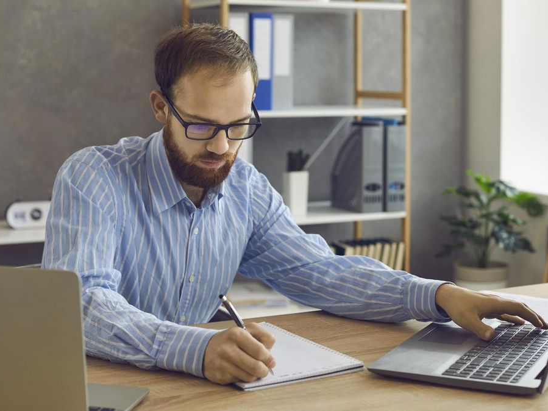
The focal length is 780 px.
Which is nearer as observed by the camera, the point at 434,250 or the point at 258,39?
the point at 258,39

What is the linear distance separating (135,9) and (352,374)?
2.15 metres

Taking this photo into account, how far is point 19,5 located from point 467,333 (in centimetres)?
216

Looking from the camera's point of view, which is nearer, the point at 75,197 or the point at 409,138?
the point at 75,197

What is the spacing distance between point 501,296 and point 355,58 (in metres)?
1.94

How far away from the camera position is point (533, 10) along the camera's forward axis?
128 inches

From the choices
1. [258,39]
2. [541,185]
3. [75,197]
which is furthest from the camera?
[541,185]

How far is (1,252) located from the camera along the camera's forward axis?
2.93 metres

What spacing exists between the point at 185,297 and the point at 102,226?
333mm

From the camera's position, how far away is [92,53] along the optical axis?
294cm

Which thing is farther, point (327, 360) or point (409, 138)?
point (409, 138)

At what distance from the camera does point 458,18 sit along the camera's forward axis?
3494 mm

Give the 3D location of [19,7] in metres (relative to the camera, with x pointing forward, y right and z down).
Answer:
(2.83, -0.92, -0.72)

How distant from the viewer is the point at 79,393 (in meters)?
0.93

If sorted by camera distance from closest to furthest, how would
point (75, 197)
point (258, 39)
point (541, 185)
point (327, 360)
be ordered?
point (327, 360), point (75, 197), point (258, 39), point (541, 185)

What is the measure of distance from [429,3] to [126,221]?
7.49 ft

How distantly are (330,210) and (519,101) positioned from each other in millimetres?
951

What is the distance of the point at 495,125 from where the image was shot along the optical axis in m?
3.34

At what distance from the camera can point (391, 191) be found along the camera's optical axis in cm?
311

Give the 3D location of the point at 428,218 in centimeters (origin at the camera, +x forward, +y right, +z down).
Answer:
(355, 71, 6)

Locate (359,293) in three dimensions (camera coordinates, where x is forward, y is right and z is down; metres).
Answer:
(1.52, 0.17, 0.17)

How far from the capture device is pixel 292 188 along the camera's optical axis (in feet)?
9.84

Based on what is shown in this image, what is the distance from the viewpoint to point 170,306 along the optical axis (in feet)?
5.61
